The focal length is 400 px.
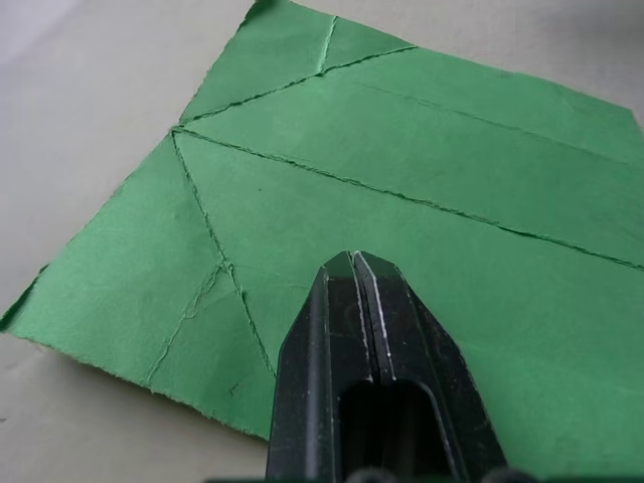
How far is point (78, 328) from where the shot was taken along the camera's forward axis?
85mm

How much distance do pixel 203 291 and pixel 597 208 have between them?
0.390ft

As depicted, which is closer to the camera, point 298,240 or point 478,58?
point 298,240

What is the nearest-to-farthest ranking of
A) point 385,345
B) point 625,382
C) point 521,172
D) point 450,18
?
point 385,345, point 625,382, point 521,172, point 450,18

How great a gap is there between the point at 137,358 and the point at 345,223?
61 millimetres

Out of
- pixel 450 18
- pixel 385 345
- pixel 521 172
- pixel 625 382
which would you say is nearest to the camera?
pixel 385 345

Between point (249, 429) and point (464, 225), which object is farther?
point (464, 225)

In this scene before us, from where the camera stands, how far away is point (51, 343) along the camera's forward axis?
8.2 centimetres

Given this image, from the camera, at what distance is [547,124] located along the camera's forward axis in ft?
0.45

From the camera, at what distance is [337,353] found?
0.06 metres

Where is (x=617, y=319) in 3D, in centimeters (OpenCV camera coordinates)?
(7.8, 2.1, 10.3)

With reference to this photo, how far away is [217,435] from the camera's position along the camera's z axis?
7.8 centimetres

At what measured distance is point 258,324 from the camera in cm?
9.1

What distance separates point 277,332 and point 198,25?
119mm

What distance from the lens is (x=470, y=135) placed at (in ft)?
0.43

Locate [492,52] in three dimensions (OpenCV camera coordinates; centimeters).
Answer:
(6.9, -7.6, 15.9)

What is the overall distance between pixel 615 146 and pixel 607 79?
1.44 inches

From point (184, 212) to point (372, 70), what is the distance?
8.9cm

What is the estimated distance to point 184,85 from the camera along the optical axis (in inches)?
5.08

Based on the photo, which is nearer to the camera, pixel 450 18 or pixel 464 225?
pixel 464 225

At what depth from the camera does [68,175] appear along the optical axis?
108 millimetres

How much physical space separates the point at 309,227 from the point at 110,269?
0.05 m

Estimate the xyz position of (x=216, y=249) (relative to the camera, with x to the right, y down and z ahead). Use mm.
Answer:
(-27, 2, 101)
